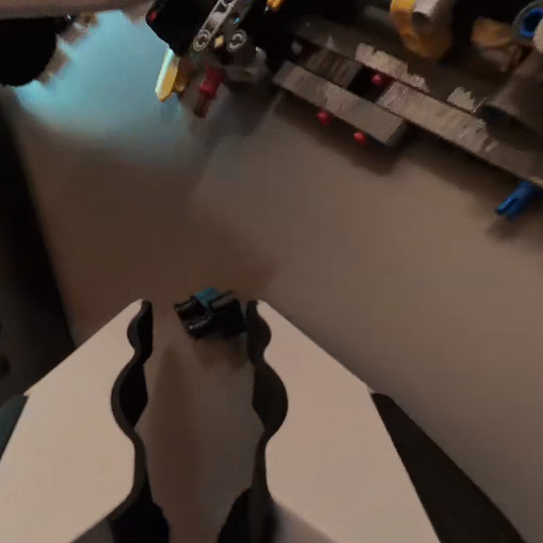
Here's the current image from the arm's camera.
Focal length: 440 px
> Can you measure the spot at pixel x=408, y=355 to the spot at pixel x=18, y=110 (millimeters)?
About 280 millimeters apart.
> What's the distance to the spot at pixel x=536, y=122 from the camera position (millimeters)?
The spot at pixel x=536, y=122 sits about 120 millimeters away.
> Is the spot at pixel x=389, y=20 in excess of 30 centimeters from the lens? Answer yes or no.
no
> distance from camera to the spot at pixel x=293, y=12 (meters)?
Approximately 0.172 meters.
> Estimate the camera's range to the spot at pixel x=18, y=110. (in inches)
11.0 inches, roughly.
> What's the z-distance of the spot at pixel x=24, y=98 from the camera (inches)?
About 11.0 inches.
